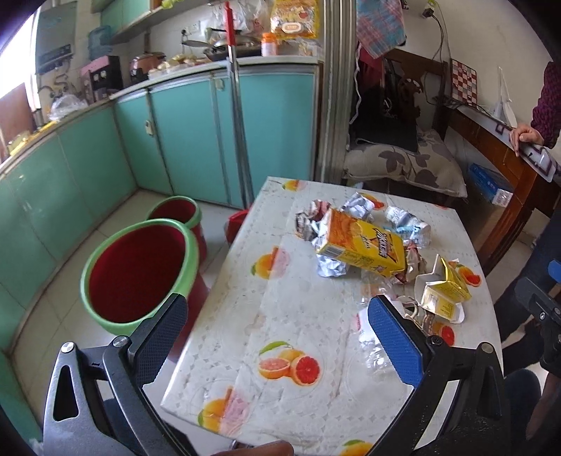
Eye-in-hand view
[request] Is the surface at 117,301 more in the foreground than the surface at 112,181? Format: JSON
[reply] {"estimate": true}
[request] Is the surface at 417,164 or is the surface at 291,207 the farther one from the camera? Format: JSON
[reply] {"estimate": "surface at 417,164"}
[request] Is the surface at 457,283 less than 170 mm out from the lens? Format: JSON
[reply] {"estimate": false}
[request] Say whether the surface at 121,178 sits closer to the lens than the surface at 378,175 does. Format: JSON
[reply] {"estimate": false}
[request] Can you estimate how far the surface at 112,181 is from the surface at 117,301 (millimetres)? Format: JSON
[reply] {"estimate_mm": 1212}
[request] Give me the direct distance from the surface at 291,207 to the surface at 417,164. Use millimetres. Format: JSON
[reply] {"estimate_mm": 526}
